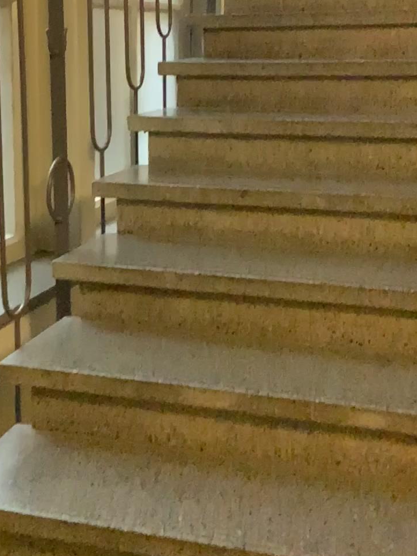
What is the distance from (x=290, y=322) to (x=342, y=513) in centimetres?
57

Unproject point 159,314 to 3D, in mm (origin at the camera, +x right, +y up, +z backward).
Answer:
(-125, -92, -2384)

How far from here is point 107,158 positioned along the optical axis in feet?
10.1

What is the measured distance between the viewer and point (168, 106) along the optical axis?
3043mm

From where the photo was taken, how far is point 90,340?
2.34 m

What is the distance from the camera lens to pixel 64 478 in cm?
195

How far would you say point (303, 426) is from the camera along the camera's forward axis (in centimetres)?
200

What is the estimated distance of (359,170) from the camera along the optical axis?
8.72 ft

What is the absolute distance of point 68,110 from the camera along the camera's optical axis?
107 inches

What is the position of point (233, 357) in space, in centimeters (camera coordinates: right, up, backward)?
(6, -19, -222)

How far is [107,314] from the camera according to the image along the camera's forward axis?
2402 millimetres

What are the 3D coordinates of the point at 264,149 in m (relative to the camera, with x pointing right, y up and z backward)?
(0.17, 0.39, -2.80)

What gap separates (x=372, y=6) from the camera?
3.41m
